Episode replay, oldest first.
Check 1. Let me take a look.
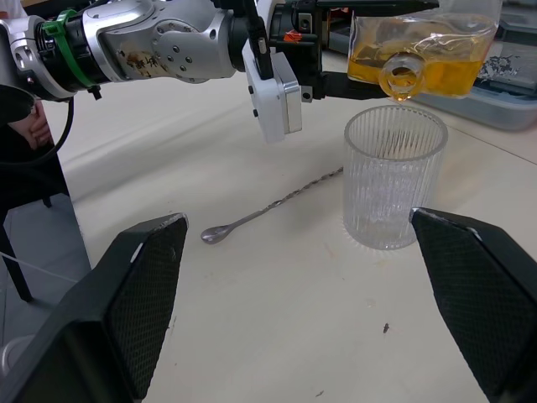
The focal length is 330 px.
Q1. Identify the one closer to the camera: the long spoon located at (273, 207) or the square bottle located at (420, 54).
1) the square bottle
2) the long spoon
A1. 1

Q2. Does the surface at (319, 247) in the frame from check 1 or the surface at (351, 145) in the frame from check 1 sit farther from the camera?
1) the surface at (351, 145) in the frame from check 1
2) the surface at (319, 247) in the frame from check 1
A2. 2

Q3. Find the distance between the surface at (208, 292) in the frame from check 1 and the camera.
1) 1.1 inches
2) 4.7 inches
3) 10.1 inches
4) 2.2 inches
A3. 3

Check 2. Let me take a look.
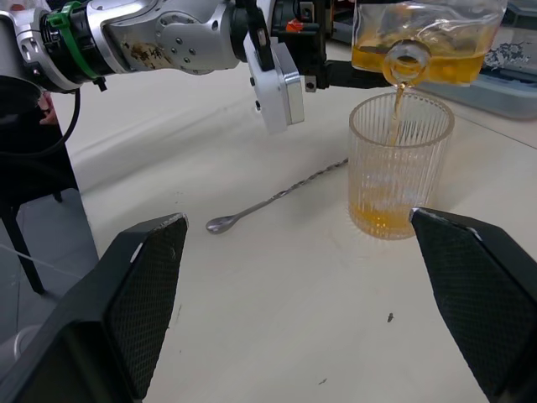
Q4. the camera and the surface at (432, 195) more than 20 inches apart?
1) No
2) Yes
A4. 1

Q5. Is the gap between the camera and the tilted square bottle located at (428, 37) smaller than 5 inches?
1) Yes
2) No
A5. 2

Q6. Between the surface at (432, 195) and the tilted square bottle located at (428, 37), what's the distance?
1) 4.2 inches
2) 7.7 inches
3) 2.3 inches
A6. 1

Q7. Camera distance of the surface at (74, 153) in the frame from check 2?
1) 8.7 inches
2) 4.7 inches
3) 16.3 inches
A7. 3

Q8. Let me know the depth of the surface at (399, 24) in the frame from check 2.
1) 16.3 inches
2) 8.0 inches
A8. 2

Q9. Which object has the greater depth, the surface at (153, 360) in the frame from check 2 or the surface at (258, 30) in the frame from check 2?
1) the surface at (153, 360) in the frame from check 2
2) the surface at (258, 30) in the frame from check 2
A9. 2

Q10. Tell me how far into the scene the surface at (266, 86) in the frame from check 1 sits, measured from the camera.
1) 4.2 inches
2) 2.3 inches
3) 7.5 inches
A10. 3

